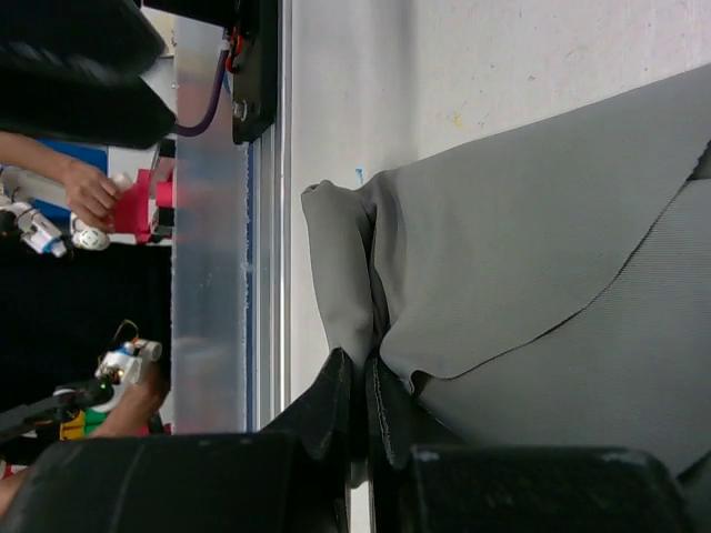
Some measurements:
Relative to the camera, the point at (527, 166) sits at a depth of 0.099 m.
From where the picture was taken, the point at (481, 303) is about 0.108 m away.
The distance separating the point at (489, 311) and the point at (481, 303) is roughly 0.003 m.
Of the point at (260, 164) and the point at (488, 43), the camera is farther from the point at (260, 164).
The distance from the camera to the point at (662, 228) is 0.074 m.
The scene depth at the point at (384, 82) is 0.157 m.
A string stretched from the point at (384, 82) to the point at (488, 43) would measure 0.052 m.
The depth of the point at (489, 311) is 0.106 m.
